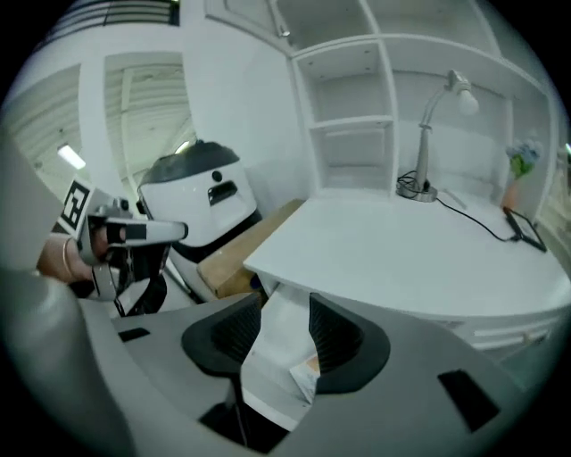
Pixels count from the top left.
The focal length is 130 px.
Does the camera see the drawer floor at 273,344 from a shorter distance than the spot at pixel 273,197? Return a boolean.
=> True
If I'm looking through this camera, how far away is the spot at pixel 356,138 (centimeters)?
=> 47.7 centimeters.
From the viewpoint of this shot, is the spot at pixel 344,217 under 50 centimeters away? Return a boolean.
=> True
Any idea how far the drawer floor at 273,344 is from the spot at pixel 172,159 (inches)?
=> 28.2 inches.
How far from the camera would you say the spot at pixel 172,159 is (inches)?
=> 16.4 inches.
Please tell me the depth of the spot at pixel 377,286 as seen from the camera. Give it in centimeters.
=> 16.1 centimeters.
